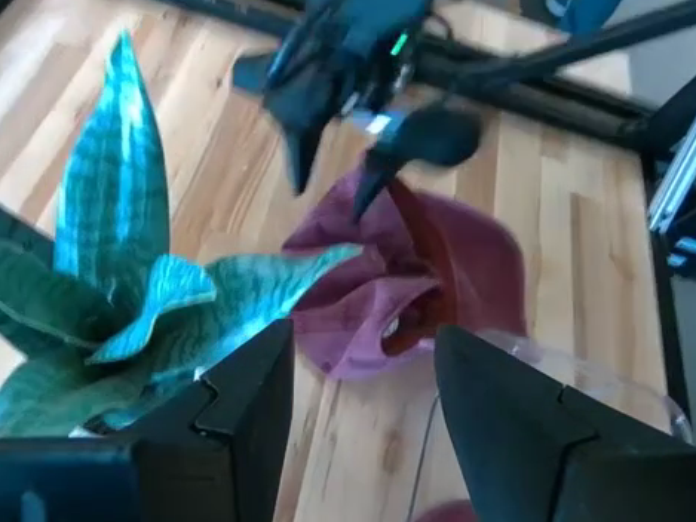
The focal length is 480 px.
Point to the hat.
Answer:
(411, 282)

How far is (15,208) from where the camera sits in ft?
1.279

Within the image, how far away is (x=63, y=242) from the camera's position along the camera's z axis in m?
0.222

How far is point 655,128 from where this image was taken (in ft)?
1.820

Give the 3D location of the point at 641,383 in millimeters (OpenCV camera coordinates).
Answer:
(273, 114, 451)

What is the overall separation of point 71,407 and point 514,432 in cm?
17.1

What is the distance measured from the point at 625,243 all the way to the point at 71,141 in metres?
0.564

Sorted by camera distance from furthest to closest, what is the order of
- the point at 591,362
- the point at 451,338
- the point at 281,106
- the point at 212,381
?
1. the point at 591,362
2. the point at 281,106
3. the point at 451,338
4. the point at 212,381

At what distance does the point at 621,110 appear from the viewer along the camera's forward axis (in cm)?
58.9

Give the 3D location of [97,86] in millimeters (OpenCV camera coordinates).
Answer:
(-246, -171, 461)

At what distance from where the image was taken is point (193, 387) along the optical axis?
72mm

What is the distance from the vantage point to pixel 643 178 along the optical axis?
0.571 metres

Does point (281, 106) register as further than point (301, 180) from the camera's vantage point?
No

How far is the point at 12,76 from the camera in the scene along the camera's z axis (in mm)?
444

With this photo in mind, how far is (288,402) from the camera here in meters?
0.093

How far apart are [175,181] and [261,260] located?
25.5 centimetres

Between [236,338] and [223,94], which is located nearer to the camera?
[236,338]

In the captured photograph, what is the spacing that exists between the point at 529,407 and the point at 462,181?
0.462 m
